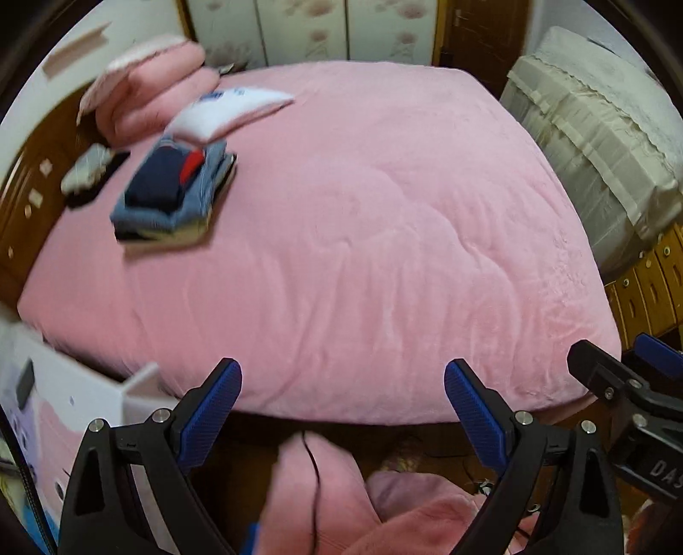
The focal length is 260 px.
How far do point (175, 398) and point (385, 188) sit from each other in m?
0.635

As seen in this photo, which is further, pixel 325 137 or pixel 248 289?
pixel 325 137

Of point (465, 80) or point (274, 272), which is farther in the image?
point (465, 80)

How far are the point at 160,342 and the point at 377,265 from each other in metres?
0.447

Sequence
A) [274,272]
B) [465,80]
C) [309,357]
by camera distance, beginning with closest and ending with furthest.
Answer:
[309,357] < [274,272] < [465,80]

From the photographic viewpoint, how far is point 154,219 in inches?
17.17

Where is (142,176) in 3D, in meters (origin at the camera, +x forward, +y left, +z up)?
(0.410, 0.428, 0.244)

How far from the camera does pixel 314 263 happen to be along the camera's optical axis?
485 mm

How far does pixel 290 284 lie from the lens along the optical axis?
1.539ft

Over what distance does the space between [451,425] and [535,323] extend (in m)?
0.574

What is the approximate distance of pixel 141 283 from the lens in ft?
1.576

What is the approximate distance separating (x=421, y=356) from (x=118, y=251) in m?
0.790

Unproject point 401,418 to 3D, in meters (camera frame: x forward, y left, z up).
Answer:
(0.394, -0.102, -0.214)

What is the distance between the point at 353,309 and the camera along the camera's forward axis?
17.33 inches

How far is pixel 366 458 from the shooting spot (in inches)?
29.85

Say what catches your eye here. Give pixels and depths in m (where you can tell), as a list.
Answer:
- pink pillows (145,97)
- pink bed (384,256): 0.482 m

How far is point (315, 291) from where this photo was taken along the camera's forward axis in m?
0.459

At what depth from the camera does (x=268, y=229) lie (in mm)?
531
